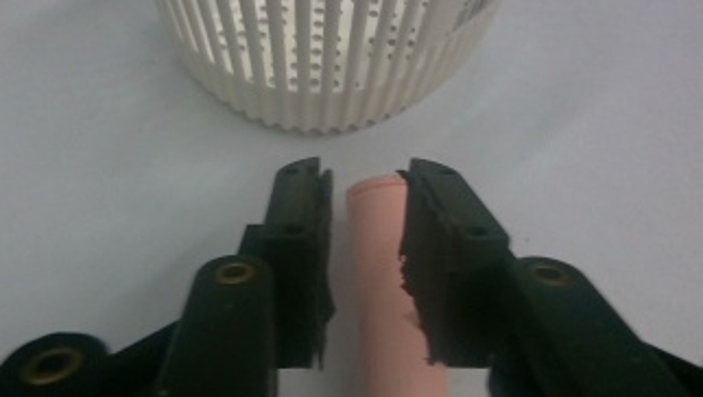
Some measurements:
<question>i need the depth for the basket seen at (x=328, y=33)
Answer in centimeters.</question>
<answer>13.4</answer>
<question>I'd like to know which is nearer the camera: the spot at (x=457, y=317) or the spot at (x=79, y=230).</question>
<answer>spot at (x=457, y=317)</answer>
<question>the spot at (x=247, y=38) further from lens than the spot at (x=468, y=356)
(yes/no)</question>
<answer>yes</answer>
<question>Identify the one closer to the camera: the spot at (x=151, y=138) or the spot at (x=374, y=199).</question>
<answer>spot at (x=374, y=199)</answer>
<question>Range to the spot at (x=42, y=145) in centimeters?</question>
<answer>18.1</answer>
